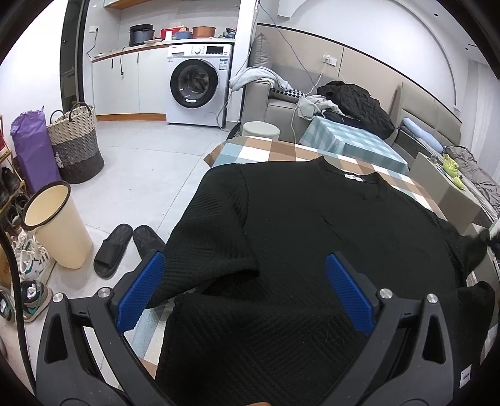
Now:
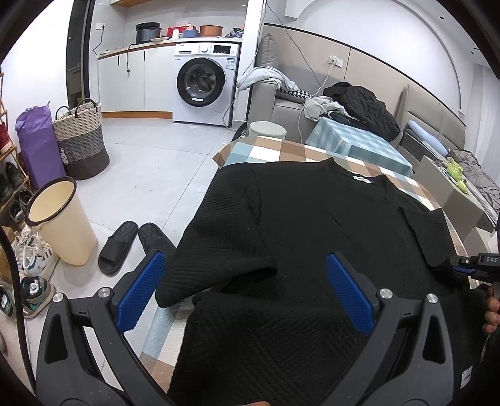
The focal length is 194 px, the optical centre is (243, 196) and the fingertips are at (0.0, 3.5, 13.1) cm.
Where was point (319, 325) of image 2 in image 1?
[305, 326]
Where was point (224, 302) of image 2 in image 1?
[204, 303]
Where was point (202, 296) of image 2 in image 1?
[181, 298]
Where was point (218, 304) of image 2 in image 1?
[197, 306]
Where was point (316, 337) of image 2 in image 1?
[302, 338]
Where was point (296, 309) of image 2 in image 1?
[281, 310]
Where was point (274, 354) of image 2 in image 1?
[258, 355]
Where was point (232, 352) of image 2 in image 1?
[213, 353]
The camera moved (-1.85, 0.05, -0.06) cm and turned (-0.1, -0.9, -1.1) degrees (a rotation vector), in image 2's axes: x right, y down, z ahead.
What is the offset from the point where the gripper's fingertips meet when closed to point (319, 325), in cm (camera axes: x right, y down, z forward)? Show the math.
In image 1: (305, 326)
Lens distortion: too large to triangulate
Depth ≈ 18.2 cm
Right of the camera ≈ 9.1 cm
Down from the camera ≈ 15.5 cm
Offset = (right, down, depth) - fingertips = (9.1, 15.5, 18.2) - (0.0, 3.5, 13.1) = (9.1, 12.0, 5.1) cm
Would the fingertips close on that exact spot? no
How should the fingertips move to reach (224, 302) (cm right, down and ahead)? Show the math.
In image 1: (204, 303)
Lens distortion: too large to triangulate
Depth ≈ 17.7 cm
Right of the camera ≈ -2.0 cm
Down from the camera ≈ 10.8 cm
Offset = (right, down, depth) - fingertips = (-2.0, 10.8, 17.7) - (0.0, 3.5, 13.1) = (-2.0, 7.3, 4.6) cm
Would the fingertips close on that exact spot? no
